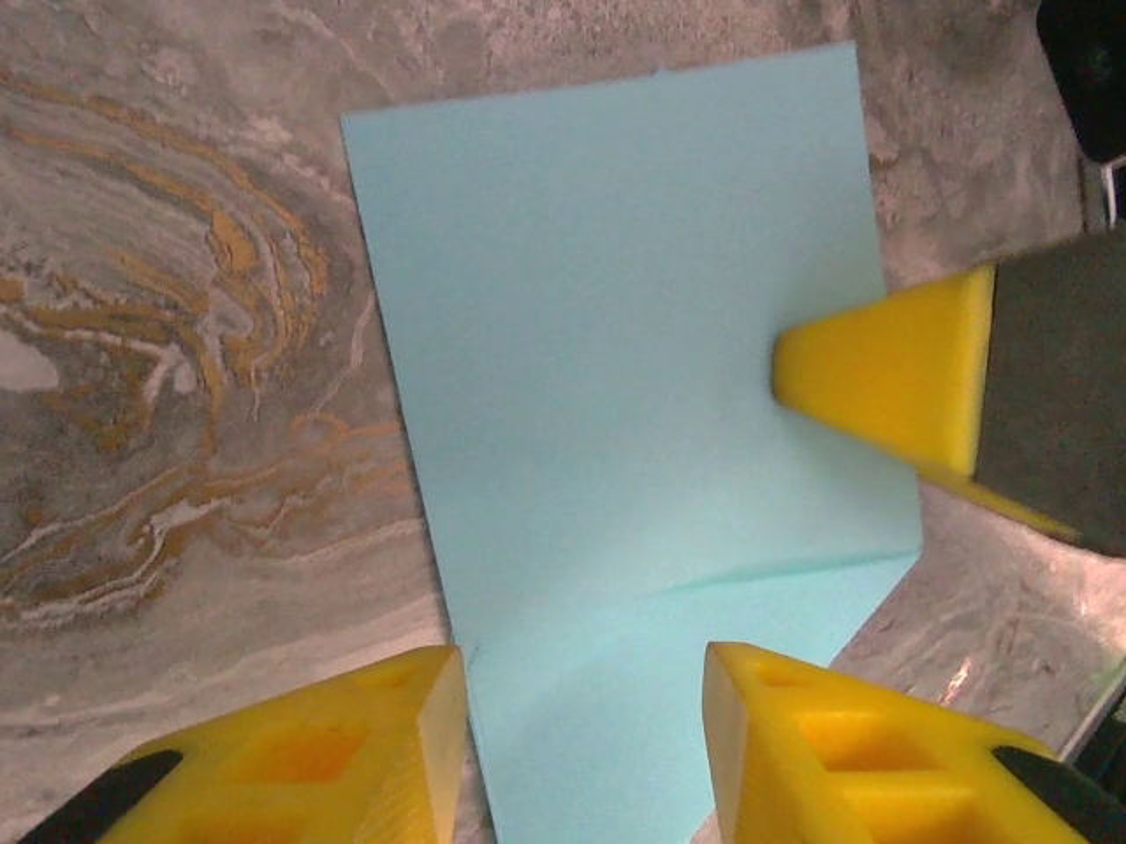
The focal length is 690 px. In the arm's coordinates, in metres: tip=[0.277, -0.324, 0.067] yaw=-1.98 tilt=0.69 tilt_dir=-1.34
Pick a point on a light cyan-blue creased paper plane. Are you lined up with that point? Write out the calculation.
Light cyan-blue creased paper plane: pixel (595, 254)
Where the gripper would land, going straight down: (436, 589)
Offset right in the image ≈ 0.036 m
Offset up in the image ≈ 0.069 m
Image right, in the arm's axes = (cos(yaw), sin(yaw)) = (cos(-1.98), sin(-1.98)) = (-0.398, -0.917)
Image up, in the arm's axes = (-sin(yaw), cos(yaw)) = (0.917, -0.398)
Move = offset right * image right + offset up * image up = 0.036 * (-0.398, -0.917) + 0.069 * (0.917, -0.398) = (0.049, -0.060) m
Target = tip + move = (0.277, -0.324) + (0.049, -0.060) = (0.326, -0.384) m
Length of the move = sqrt(0.049^2 + (-0.060)^2) = 0.077 m
Lined up (within 0.02 m)? 0.077 >= 0.02, so no
